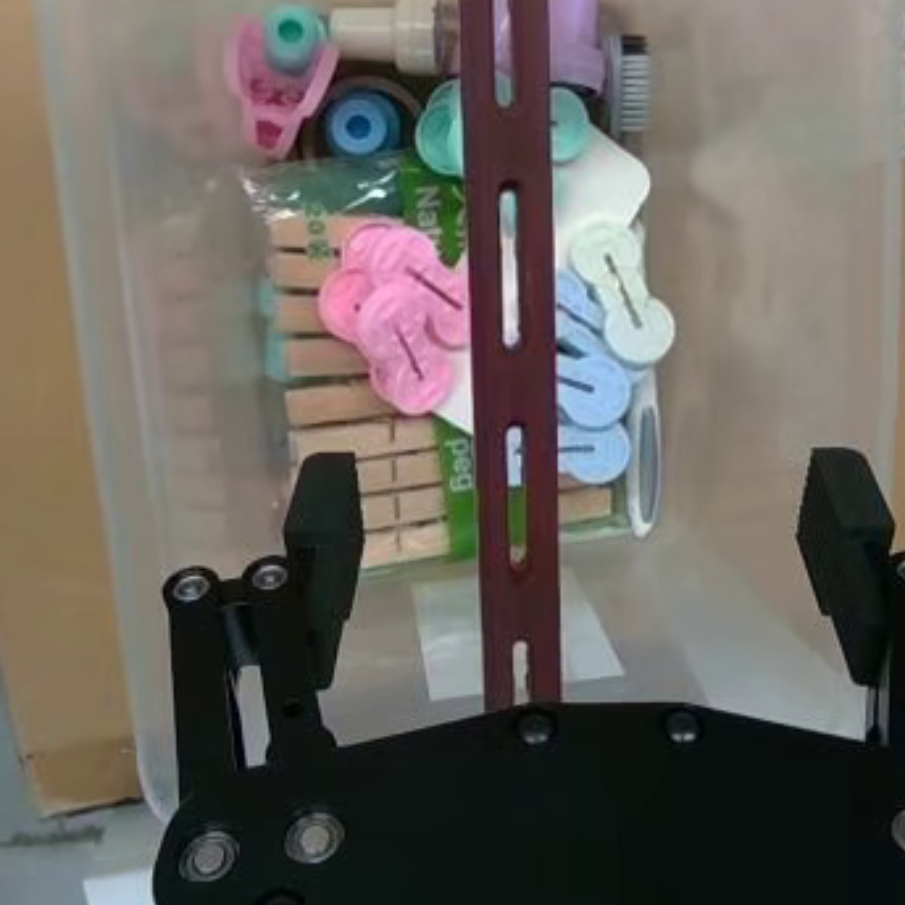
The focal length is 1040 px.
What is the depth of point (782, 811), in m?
0.111
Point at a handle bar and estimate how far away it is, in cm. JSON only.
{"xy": [511, 140], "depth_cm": 20.4}
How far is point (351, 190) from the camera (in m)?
0.341
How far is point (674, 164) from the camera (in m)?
0.392
